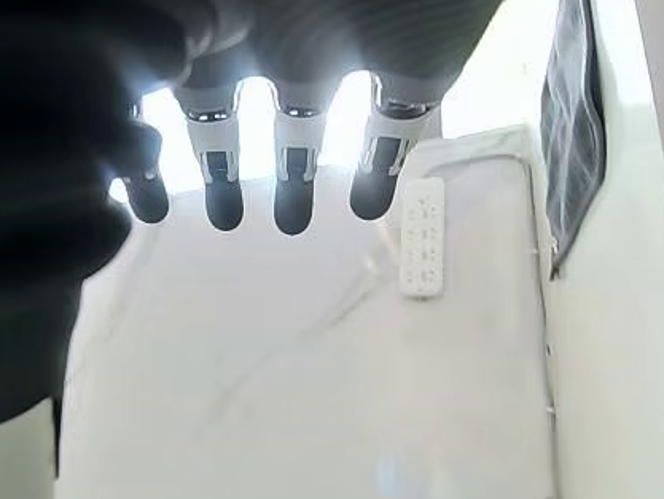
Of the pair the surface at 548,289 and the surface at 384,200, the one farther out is the surface at 548,289.
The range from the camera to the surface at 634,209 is 396 mm.
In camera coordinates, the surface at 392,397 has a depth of 804 mm.
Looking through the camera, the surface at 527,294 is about 813 mm away.
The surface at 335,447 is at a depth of 796 mm.
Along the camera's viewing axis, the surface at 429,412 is 787 mm out.
